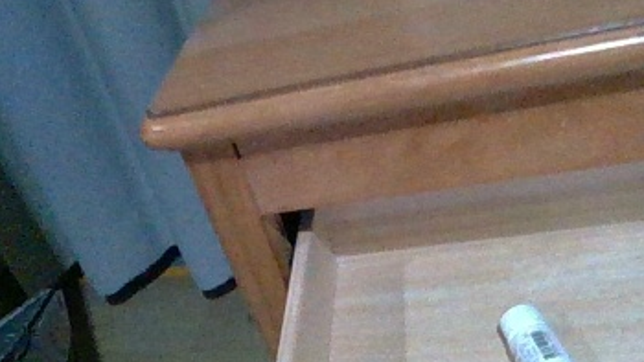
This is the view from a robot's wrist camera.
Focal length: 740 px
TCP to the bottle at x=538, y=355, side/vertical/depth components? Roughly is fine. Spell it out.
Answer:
right: one hundred thirty-nine millimetres, down: two hundred forty-eight millimetres, forward: two hundred forty-seven millimetres
